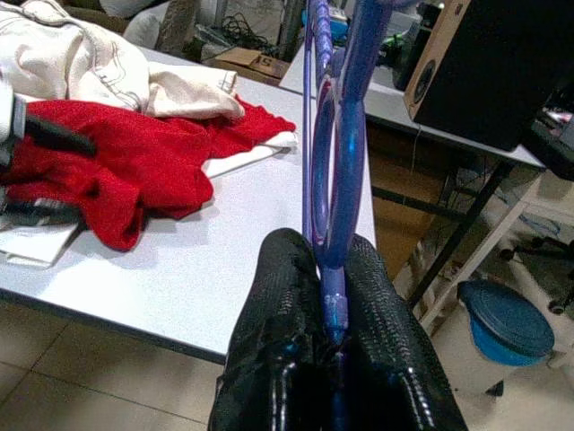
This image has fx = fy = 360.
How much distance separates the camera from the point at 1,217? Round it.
32 centimetres.
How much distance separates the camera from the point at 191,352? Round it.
31 centimetres.
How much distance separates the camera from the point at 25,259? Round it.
32 centimetres.
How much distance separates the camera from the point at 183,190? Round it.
39 centimetres.
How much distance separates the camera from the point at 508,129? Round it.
90 centimetres.
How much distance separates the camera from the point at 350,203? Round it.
6 centimetres.
